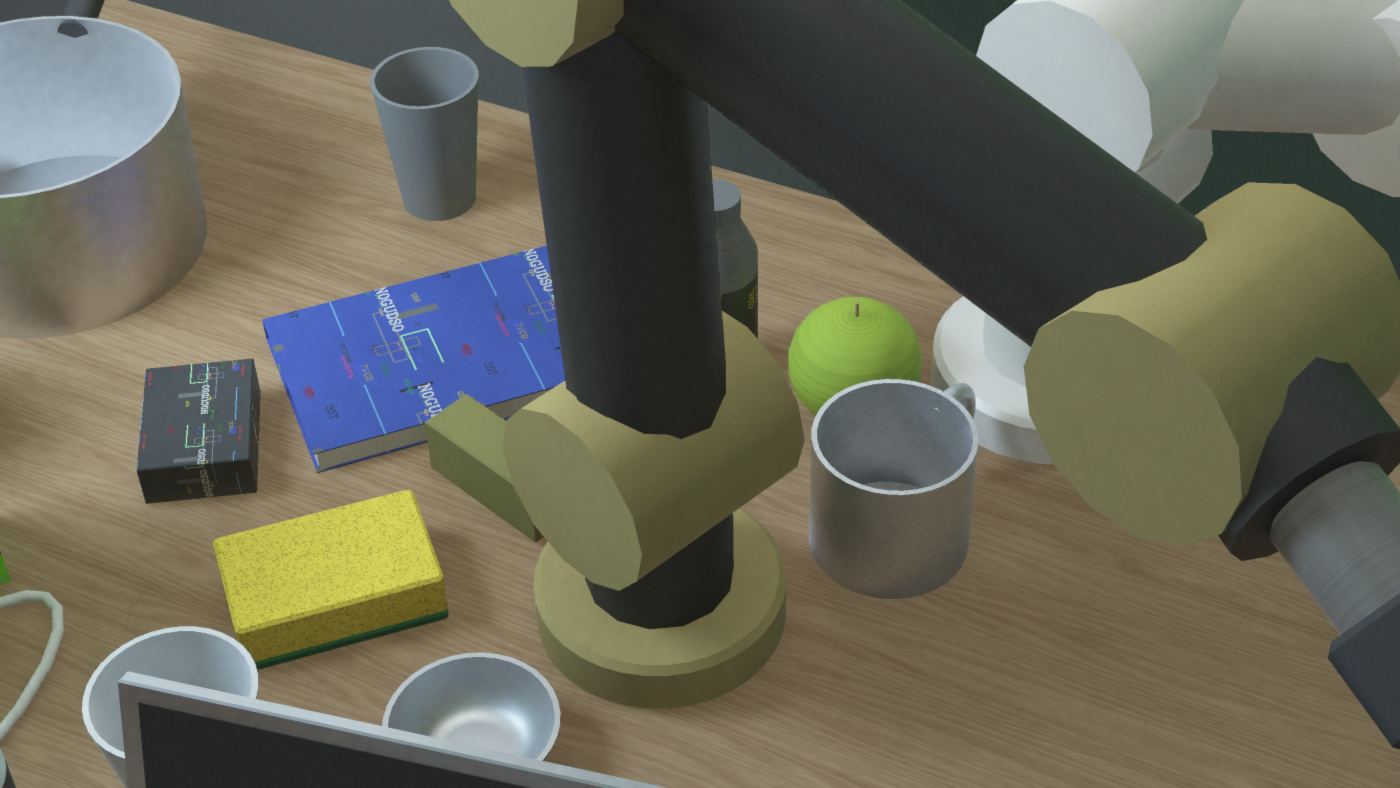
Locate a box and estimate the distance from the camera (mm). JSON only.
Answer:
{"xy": [199, 431], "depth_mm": 1269}

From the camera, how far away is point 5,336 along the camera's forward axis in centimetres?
137.8

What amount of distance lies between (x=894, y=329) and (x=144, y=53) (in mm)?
546

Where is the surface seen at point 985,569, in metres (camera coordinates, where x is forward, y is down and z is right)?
(1.216, 0.099, 0.161)

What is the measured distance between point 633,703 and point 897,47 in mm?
433

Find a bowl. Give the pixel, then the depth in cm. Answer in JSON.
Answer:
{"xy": [479, 704], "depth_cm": 114.4}

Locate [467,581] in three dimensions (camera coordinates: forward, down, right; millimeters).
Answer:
(1217, 106, -132)

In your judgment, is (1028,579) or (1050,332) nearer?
(1050,332)

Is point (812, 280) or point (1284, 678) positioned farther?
point (812, 280)

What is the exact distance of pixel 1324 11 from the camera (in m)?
1.13

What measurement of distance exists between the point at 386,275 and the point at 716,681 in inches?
16.58

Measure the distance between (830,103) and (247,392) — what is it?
55.9 cm

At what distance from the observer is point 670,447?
3.446ft

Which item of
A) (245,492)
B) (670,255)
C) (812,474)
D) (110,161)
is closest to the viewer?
(670,255)

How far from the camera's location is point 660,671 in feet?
3.69

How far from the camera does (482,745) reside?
112.7 cm

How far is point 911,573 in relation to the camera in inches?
46.78

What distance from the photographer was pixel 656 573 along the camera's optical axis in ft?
3.65

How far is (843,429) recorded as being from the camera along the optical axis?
122.2 centimetres
